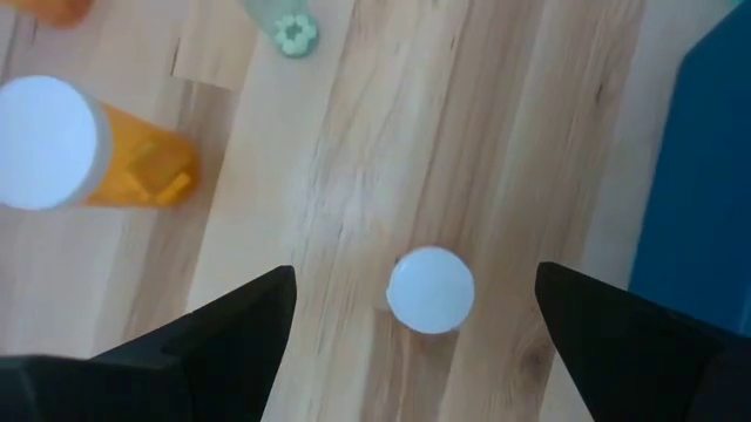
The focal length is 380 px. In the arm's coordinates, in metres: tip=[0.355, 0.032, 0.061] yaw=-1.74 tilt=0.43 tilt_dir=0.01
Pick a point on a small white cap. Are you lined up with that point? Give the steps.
Small white cap: at (431, 291)
Spot straight below the gripper: (414, 280)
Gap right in the picture ≈ 0.005 m
Gap up in the picture ≈ -0.003 m
Picture right, in the arm's axes = (cos(yaw), sin(yaw)) = (cos(-1.74), sin(-1.74)) = (-0.168, -0.986)
Picture up, in the arm's axes = (-sin(yaw), cos(yaw)) = (0.986, -0.168)
Move = gap right × picture right + gap up × picture up = 0.005 × (-0.168, -0.986) + (-0.003) × (0.986, -0.168) = (-0.004, -0.004) m
Target = tip + move = (0.355, 0.032) + (-0.004, -0.004) = (0.351, 0.028) m
Distance to move = √((-0.004)² + (-0.004)²) = 0.006 m
Lined up (within 0.02 m)? 0.006 < 0.02, so yes
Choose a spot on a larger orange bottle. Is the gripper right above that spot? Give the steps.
Larger orange bottle: at (70, 148)
Spot straight below the gripper: (414, 280)
Gap right in the picture ≈ -0.107 m
Gap up in the picture ≈ 0.041 m
Picture right, in the arm's axes = (cos(yaw), sin(yaw)) = (cos(-1.74), sin(-1.74)) = (-0.168, -0.986)
Picture up, in the arm's axes = (-sin(yaw), cos(yaw)) = (0.986, -0.168)
Move = gap right × picture right + gap up × picture up = -0.107 × (-0.168, -0.986) + 0.041 × (0.986, -0.168) = (0.058, 0.099) m
Target = tip + move = (0.355, 0.032) + (0.058, 0.099) = (0.413, 0.131) m
Distance to move = √(0.058² + 0.099²) = 0.115 m
Lined up (within 0.02 m)? 0.115 ≥ 0.02, so no
